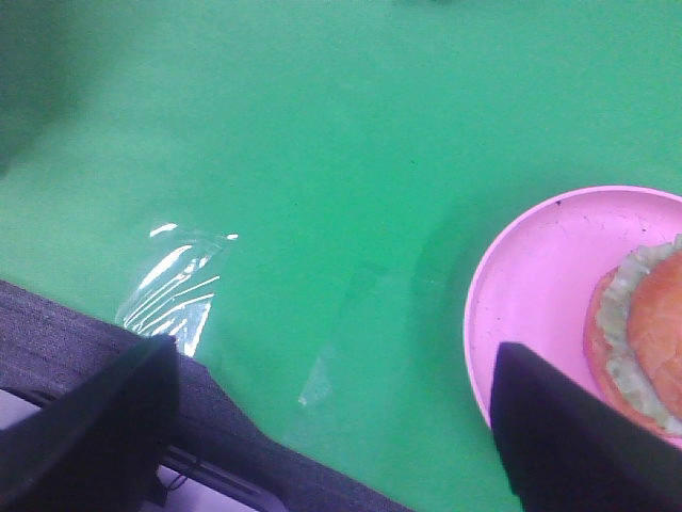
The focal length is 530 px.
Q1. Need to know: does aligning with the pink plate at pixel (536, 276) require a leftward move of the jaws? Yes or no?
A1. no

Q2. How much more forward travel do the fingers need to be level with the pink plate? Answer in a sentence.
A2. Only counting the approach direction, the pink plate is forward of the fingertip plane by 0.211 m.

